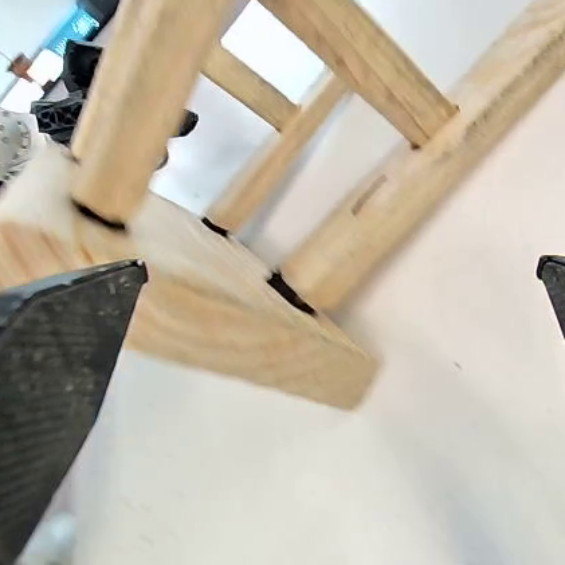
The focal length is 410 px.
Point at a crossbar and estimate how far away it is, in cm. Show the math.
Location: (350, 42)
Edge pixels: (323, 59), (369, 14)
Size in pixels = sqrt((369 - 323)**2 + (59 - 14)**2) = 64 px
True size ~ 2.7 cm
Depth = focal length * true size / size in pixels = 410 * 2.7 / 64 = 17.3 cm
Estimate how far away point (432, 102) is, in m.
0.200
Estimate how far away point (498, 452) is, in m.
0.137
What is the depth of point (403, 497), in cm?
15.0
